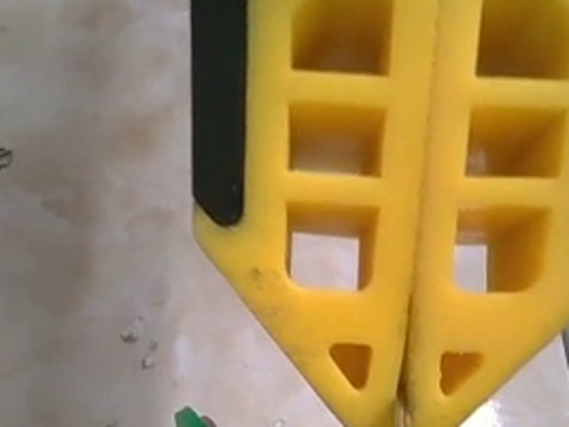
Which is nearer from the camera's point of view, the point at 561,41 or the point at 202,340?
the point at 561,41

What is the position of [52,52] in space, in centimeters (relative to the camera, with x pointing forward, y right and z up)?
(34.2, -9.3, 6.4)

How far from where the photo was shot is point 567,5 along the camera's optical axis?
87 millimetres

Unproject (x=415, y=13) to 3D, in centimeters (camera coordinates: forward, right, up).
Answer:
(8.8, 1.4, 2.1)

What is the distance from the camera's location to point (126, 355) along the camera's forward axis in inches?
10.35

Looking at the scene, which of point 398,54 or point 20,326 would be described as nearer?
point 398,54

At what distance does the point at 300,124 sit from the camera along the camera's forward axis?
0.310 ft

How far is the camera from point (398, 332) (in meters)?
0.095

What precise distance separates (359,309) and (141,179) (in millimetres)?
222

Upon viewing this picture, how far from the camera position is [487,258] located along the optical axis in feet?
0.343

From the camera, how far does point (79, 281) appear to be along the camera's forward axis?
278 mm

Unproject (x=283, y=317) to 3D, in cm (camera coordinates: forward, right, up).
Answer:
(9.6, 0.0, -1.2)

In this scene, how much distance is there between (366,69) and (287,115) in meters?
0.014

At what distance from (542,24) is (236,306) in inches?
7.80

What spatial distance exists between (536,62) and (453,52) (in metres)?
0.013

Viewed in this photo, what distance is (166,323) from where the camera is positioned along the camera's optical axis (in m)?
0.271

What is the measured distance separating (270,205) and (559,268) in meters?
0.033

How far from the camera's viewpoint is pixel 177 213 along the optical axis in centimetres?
29.9

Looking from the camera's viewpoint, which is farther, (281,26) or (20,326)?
(20,326)

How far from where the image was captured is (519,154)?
0.099 m

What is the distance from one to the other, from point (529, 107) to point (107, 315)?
8.06 inches
